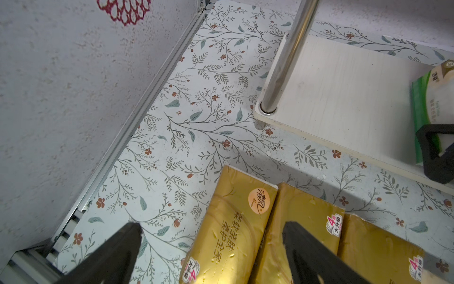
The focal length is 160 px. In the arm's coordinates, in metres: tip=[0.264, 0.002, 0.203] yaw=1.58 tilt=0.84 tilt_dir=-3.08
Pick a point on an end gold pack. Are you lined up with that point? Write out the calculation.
End gold pack: at (385, 258)
Going straight down, the gripper lands at: (222, 217)
Gap right in the image ≈ 0.189 m
Gap up in the image ≈ -0.041 m
Image right, in the arm's axes = (cos(yaw), sin(yaw)) = (cos(1.58), sin(1.58)) = (-0.009, 1.000)
Image up, in the arm's axes = (-sin(yaw), cos(yaw)) = (-1.000, -0.009)
Move = gap right · image right + gap up · image up = 0.189 · (-0.009, 1.000) + (-0.041) · (-1.000, -0.009) = (0.039, 0.189) m
New position = tip + move = (0.264, 0.002) + (0.039, 0.189) = (0.303, 0.191) m
Length of the move = √(0.039² + 0.189²) = 0.193 m
Lined up (within 0.02 m)? 0.193 ≥ 0.02, so no
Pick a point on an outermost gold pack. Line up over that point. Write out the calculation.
Outermost gold pack: at (220, 258)
Going straight down, the gripper lands at: (222, 217)
Gap right in the image ≈ -0.002 m
Gap up in the image ≈ -0.043 m
Image right, in the arm's axes = (cos(yaw), sin(yaw)) = (cos(1.58), sin(1.58)) = (-0.009, 1.000)
Image up, in the arm's axes = (-sin(yaw), cos(yaw)) = (-1.000, -0.009)
Move = gap right · image right + gap up · image up = -0.002 · (-0.009, 1.000) + (-0.043) · (-1.000, -0.009) = (0.043, -0.002) m
New position = tip + move = (0.264, 0.002) + (0.043, -0.002) = (0.307, 0.000) m
Length of the move = √(0.043² + (-0.002)²) = 0.043 m
Lined up already (within 0.02 m)? 0.043 ≥ 0.02, so no
